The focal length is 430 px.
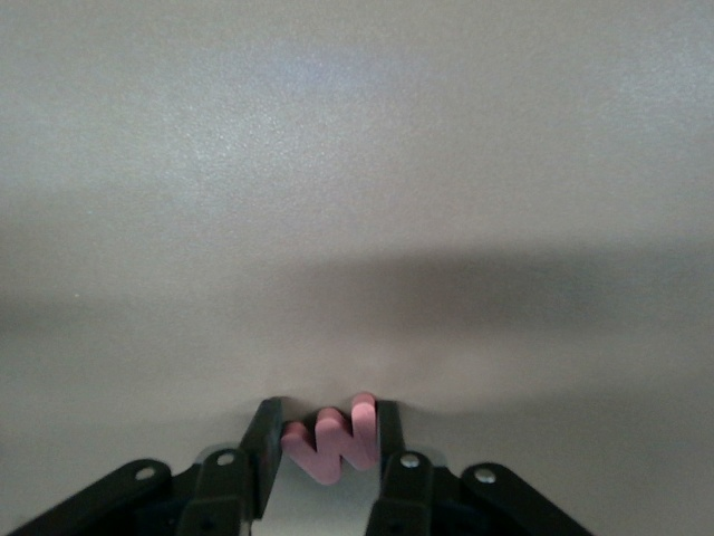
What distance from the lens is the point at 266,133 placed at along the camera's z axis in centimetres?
14.8

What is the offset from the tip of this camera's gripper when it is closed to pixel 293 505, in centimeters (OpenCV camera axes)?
(-1.5, 3.1, 0.2)

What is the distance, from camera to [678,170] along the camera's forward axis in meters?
0.140

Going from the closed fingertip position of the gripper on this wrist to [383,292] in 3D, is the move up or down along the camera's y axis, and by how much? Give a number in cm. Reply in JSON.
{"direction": "up", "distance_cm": 5.2}

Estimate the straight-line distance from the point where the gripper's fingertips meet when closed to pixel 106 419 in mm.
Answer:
88

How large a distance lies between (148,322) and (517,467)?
0.146 meters

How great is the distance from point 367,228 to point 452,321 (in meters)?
0.044

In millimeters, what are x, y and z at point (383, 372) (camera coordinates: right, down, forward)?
(8, 37, 156)

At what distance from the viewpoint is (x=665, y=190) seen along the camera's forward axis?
0.141 meters

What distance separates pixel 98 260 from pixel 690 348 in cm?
21.3

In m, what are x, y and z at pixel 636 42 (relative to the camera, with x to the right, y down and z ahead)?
(0.088, -0.072, 0.136)

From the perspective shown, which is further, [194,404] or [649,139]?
[194,404]

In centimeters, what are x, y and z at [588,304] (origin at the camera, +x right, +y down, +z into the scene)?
(7.9, 1.2, 14.7)

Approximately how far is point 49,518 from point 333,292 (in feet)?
0.314

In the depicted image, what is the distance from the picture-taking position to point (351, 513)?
0.539ft

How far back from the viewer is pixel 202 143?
15.0cm

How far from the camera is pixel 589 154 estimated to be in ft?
0.463

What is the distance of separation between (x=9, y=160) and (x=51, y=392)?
0.292 feet

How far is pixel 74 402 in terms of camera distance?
0.167 m

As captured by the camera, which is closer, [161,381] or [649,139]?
[649,139]

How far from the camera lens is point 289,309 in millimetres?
156

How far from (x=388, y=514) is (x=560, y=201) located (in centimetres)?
11.0

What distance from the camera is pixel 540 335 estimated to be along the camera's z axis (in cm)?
15.0

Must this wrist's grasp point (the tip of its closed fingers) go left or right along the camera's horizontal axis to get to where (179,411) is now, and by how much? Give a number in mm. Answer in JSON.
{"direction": "left", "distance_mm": 58}
